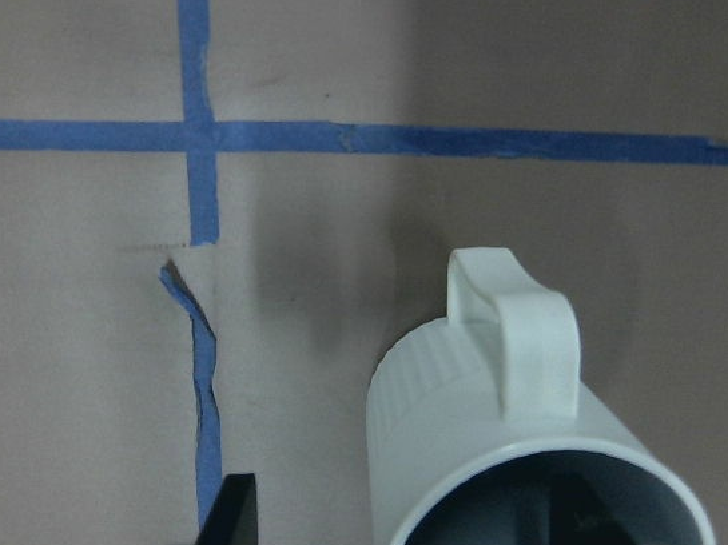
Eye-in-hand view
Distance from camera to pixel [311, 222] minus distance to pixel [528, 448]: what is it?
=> Approximately 81 millimetres
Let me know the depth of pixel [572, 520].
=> Approximately 134 millimetres
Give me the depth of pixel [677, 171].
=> Approximately 221 millimetres
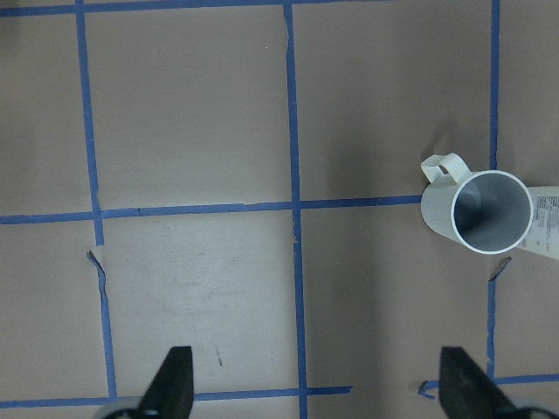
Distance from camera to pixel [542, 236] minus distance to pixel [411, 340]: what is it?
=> Approximately -69 millimetres
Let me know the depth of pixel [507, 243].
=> Approximately 408 millimetres
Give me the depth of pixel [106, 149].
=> Approximately 482 millimetres
